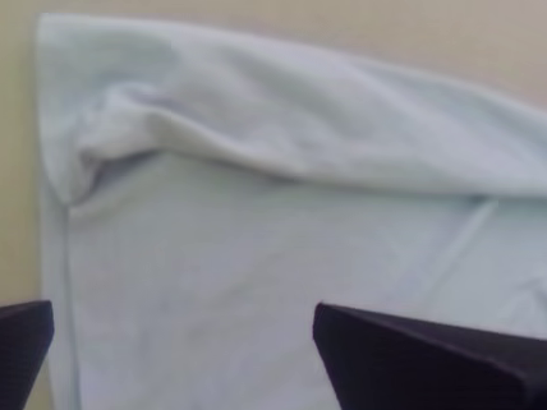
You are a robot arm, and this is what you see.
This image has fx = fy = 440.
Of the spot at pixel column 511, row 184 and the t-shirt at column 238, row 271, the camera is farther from the spot at pixel column 511, row 184.
